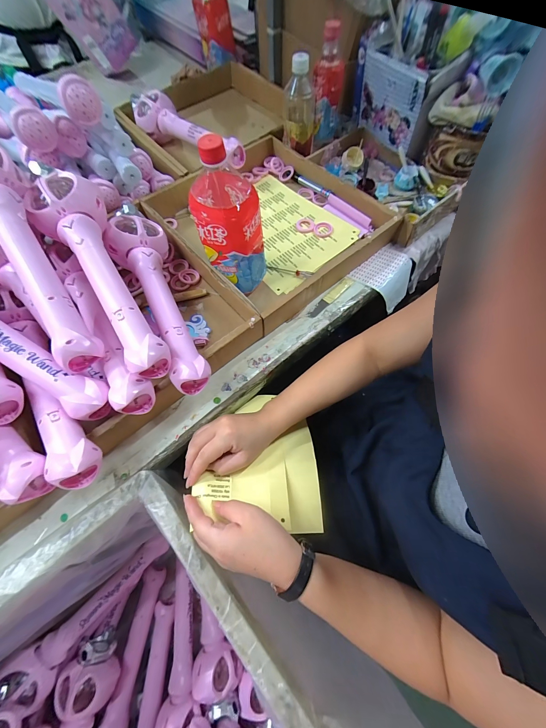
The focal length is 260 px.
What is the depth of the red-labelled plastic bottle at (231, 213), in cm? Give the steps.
Endpoints: (199, 137), (255, 289)
Actual span: about 24.6 cm
Span in pixels = sqrt((255 - 199)^2 + (289 - 137)^2) = 162 px
Depth = focal length * actual span / span in pixels = 260 * 24.6 / 162 = 39.5 cm
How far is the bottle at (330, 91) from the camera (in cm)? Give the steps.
Endpoints: (332, 19), (324, 145)
Actual span: about 27.2 cm
Span in pixels = sqrt((332 - 324)^2 + (145 - 19)^2) = 126 px
Depth = focal length * actual span / span in pixels = 260 * 27.2 / 126 = 56.1 cm
